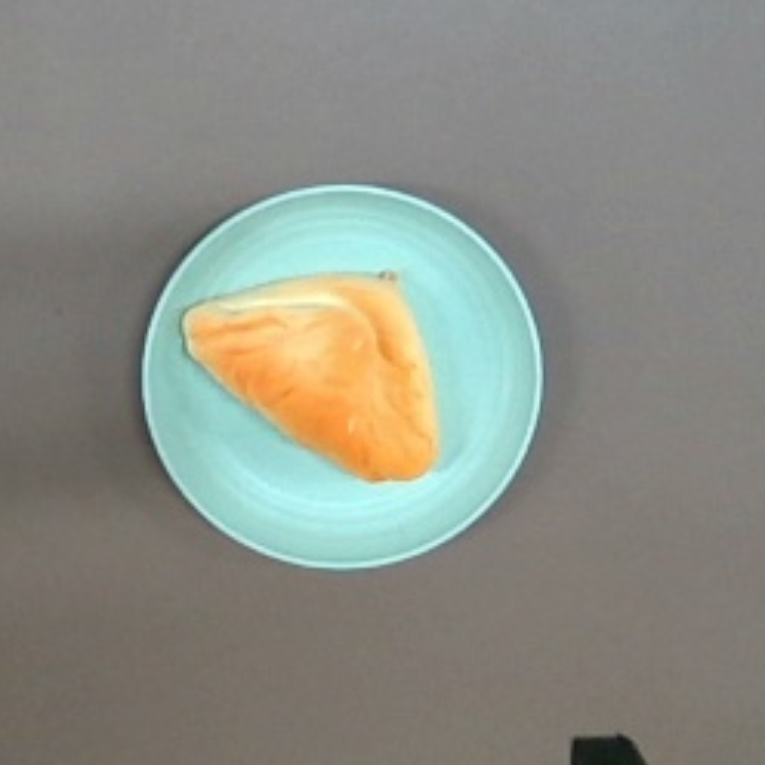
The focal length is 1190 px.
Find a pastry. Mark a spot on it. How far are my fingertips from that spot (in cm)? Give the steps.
Where the fingertips would meet: pixel (232, 731), depth ≈ 15.5 cm
Pastry: pixel (319, 377), depth ≈ 57.4 cm
Forward = object depth − fingertip depth = 57.4 − 15.5 = 41.9 cm
Right of the fingertips ≈ 1.6 cm
Down from the fingertips ≈ -2.7 cm
Straight-line distance = √(forward² + right² + down²) = √(41.9² + 1.6² + (-2.7)²) = 42.0 cm
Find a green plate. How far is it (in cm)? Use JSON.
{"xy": [495, 427], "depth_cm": 61.1}
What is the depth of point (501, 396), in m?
0.609
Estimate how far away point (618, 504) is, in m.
0.634
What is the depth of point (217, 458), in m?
0.617
